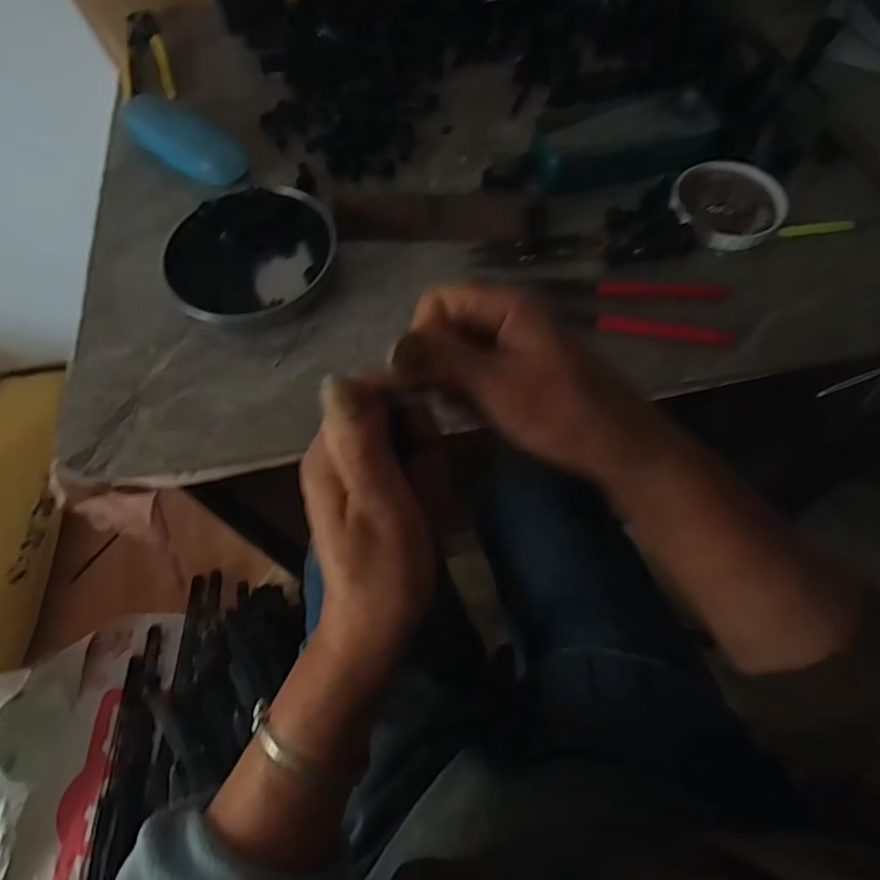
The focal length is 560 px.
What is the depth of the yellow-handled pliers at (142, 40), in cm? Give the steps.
Edge pixels: (133, 12), (134, 96)
True size across the line of sight ≈ 9.5 cm
Size in pixels = √((134 - 133)² + (96 - 12)²) = 84 px
Distance from the camera = focal length · true size / size in pixels = 560 · 9.5 / 84 = 63.3 cm
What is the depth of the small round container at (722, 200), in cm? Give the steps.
Edge pixels: (668, 204), (789, 204)
True size across the line of sight ≈ 10.1 cm
Size in pixels = 789 - 668 = 121 px
Distance from the camera = focal length · true size / size in pixels = 560 · 10.1 / 121 = 46.7 cm
